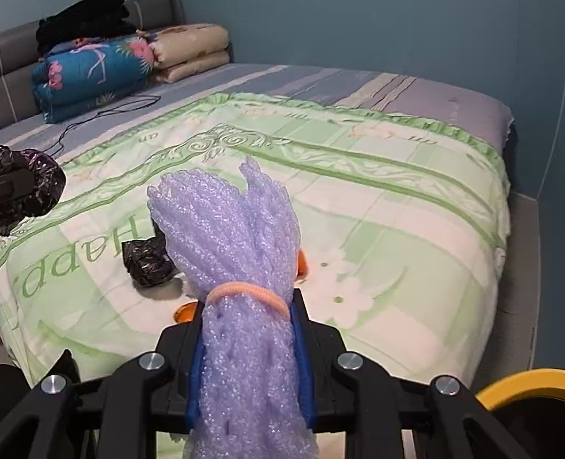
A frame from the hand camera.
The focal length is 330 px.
How far back from the lens is the point at (529, 206) in m? -> Roughly 1.32 meters from the viewpoint.
How far back from the lens is the point at (299, 72) in m? -> Roughly 1.59 meters from the viewpoint.
How far back from the lens is the point at (221, 13) in m? -> Roughly 1.90 meters from the viewpoint.
How far back from the lens is the point at (110, 177) in m? -> Roughly 0.66 meters from the viewpoint.
How far back from the lens is the point at (187, 181) in m? -> Roughly 0.13 meters from the viewpoint.
How far back from the lens is the point at (238, 63) in m? -> Roughly 2.06 meters from the viewpoint.
